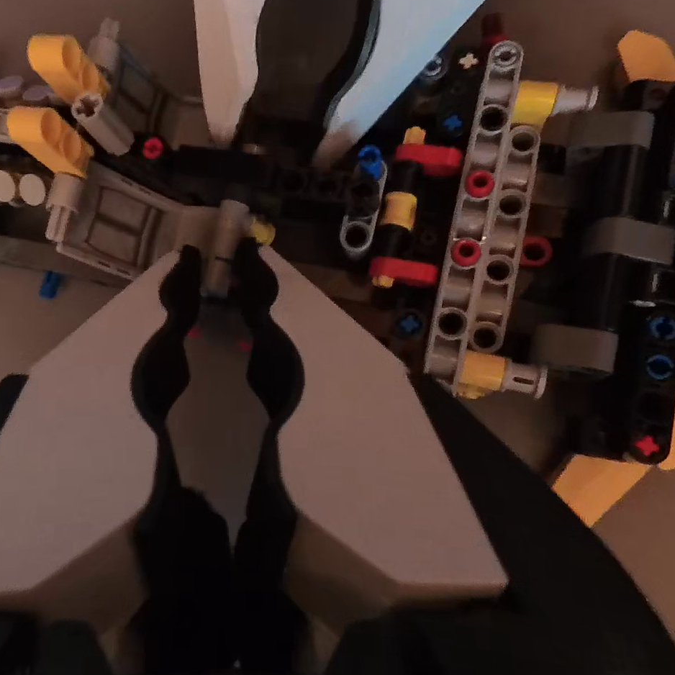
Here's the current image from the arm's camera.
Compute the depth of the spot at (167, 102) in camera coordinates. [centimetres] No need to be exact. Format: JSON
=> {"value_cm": 15}
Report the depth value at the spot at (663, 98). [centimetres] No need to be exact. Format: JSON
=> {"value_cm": 15}
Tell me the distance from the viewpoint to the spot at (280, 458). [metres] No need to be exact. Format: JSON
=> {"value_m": 0.08}
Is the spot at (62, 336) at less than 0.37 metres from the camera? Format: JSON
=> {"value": true}
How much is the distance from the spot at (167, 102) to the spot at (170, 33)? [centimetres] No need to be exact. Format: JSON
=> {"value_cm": 5}
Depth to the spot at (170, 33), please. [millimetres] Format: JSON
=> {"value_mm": 178}
